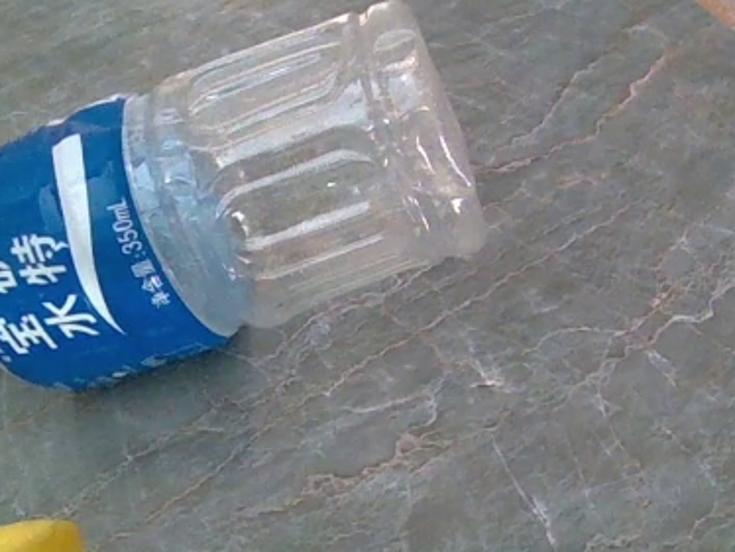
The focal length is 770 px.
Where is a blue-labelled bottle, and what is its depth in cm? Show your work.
Pixel: (287, 173)
Opposite edges: (102, 101), (192, 352)
Apparent size = √((192 − 102)² + (352 − 101)²) = 267 px
True size ≈ 6.3 cm
Distance = focal length × true size ÷ apparent size = 770 × 6.3 ÷ 267 = 18.2 cm
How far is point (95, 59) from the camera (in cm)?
31.6
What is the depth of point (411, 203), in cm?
17.3
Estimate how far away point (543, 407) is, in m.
0.198
